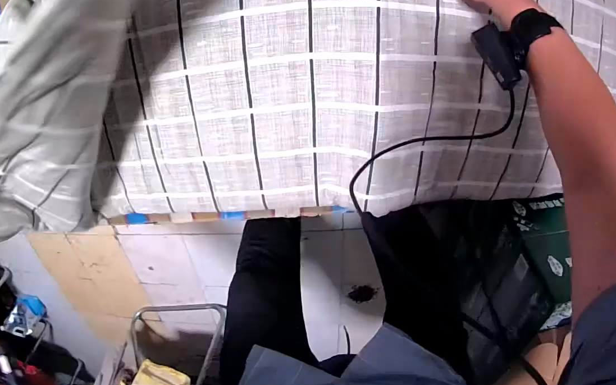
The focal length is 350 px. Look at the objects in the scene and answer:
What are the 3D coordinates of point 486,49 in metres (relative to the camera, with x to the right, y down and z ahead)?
(0.195, -0.151, 0.313)

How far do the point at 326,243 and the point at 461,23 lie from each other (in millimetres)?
969

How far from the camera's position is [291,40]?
18.53 inches

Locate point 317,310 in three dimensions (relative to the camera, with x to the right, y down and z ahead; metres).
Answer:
(0.050, 0.560, 1.570)

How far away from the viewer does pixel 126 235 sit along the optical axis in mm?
1310

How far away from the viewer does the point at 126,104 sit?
524 millimetres

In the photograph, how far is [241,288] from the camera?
627 mm

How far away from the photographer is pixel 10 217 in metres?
0.45

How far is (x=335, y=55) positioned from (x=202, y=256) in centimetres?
112.4

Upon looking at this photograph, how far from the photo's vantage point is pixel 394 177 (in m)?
0.58

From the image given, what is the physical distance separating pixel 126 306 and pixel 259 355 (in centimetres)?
146.3

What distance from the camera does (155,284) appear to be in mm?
1502

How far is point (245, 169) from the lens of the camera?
0.59 m

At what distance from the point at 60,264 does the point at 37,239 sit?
0.646ft

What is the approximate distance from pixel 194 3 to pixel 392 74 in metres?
0.31

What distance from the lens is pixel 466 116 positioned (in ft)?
1.77

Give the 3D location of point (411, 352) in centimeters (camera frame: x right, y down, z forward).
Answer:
(16.8, 25.1, 48.9)

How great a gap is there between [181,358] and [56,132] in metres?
1.86
